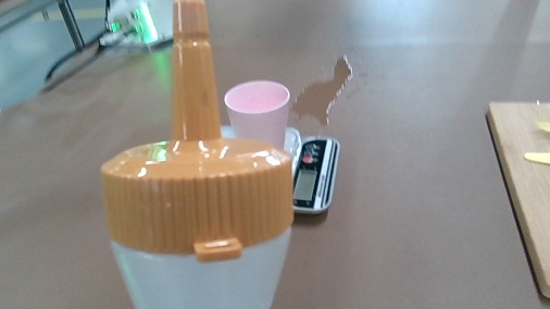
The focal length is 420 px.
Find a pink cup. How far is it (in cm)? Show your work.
Location: (258, 104)
Endpoints: (226, 107), (287, 117)
Size in pixels = sqrt((287 - 226)**2 + (117 - 107)**2) = 62 px
Physical size ~ 7.1 cm
Depth = focal length * physical size / size in pixels = 420 * 7.1 / 62 = 48.1 cm
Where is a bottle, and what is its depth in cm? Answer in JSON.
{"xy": [200, 202], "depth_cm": 9.9}
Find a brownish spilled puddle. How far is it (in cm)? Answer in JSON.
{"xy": [319, 97], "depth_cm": 71.8}
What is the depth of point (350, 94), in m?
0.713
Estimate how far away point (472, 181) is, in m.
0.512
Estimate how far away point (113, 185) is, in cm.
10.4
